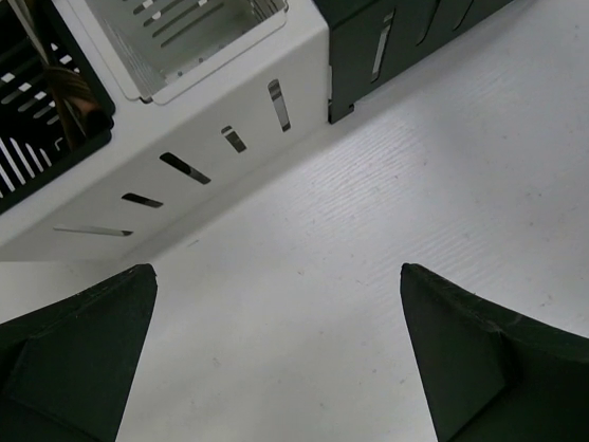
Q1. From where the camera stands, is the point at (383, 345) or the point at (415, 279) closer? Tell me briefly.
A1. The nearer one is the point at (415, 279).

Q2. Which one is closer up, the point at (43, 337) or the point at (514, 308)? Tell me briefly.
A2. The point at (43, 337) is closer.

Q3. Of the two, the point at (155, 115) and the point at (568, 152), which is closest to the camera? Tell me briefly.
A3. The nearer one is the point at (155, 115).

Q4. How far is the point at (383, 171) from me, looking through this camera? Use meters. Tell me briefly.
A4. Around 0.298 m.

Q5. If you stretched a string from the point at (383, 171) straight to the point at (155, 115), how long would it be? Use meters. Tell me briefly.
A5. I get 0.171 m.

